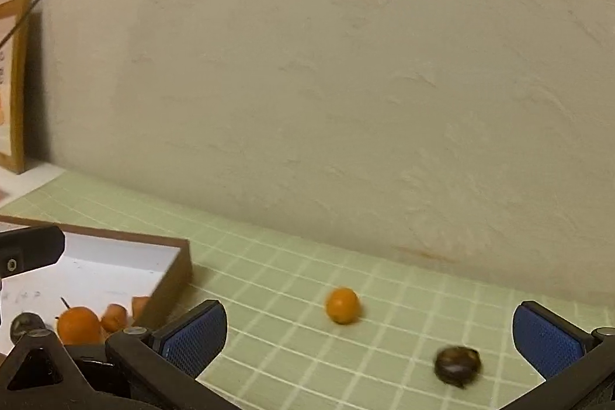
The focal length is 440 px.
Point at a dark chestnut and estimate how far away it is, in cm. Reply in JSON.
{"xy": [458, 367], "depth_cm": 33.0}
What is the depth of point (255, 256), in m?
0.487
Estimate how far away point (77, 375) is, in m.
0.062
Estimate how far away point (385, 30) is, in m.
0.434
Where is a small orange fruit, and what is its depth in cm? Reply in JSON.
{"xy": [343, 305], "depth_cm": 39.1}
